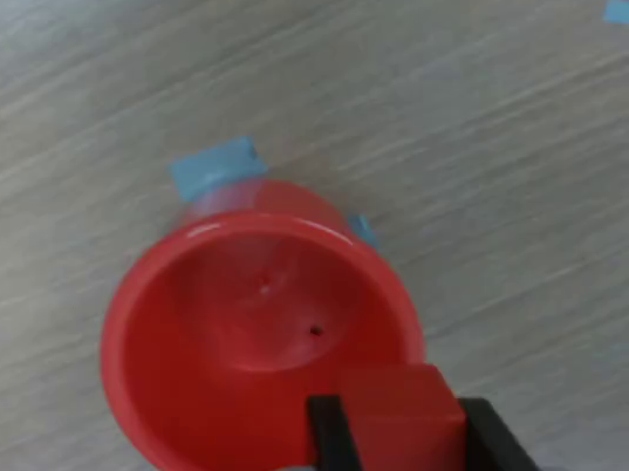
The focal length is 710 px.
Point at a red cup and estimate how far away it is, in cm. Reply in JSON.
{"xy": [239, 320], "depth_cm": 28.1}
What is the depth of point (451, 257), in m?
0.28
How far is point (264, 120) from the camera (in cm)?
26.6
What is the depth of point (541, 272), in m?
0.28
